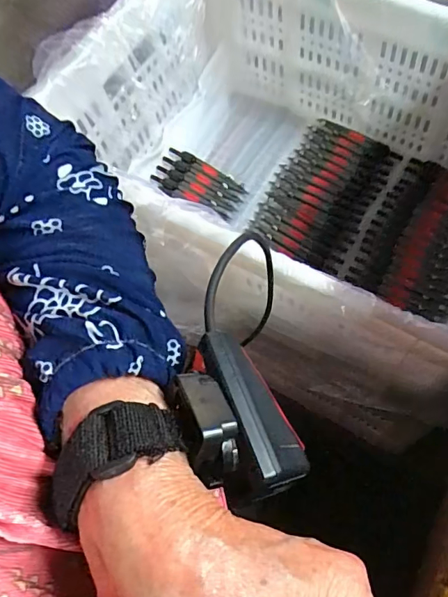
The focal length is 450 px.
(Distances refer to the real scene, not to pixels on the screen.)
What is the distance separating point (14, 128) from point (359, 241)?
1.405ft

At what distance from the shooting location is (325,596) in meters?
0.13

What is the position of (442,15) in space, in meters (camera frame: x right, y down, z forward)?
(0.220, -0.277, 0.461)

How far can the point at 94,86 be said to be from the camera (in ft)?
1.72

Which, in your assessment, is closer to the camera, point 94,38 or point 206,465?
point 206,465

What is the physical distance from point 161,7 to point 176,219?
0.971 ft

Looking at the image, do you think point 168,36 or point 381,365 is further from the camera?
point 168,36

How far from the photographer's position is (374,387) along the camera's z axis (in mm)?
409

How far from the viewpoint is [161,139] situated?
0.66 metres

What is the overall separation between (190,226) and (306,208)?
248 mm

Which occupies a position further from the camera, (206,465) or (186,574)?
(206,465)

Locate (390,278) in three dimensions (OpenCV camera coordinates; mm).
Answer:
(207, -23, 540)

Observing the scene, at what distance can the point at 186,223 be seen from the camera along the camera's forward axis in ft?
1.31

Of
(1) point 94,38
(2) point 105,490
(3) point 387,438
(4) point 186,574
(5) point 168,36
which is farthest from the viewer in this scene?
(5) point 168,36

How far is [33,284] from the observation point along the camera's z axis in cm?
20.6

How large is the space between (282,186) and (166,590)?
0.55 metres

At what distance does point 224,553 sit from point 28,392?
0.10 meters

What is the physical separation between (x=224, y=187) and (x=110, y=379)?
1.608 ft

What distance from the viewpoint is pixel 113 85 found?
0.53m

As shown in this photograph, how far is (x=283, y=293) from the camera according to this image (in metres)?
0.45

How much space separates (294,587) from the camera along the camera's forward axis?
5.10 inches

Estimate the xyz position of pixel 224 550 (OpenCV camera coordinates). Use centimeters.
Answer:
(0.0, 7.7, 13.0)

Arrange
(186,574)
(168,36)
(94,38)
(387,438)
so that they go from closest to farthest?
(186,574) → (387,438) → (94,38) → (168,36)
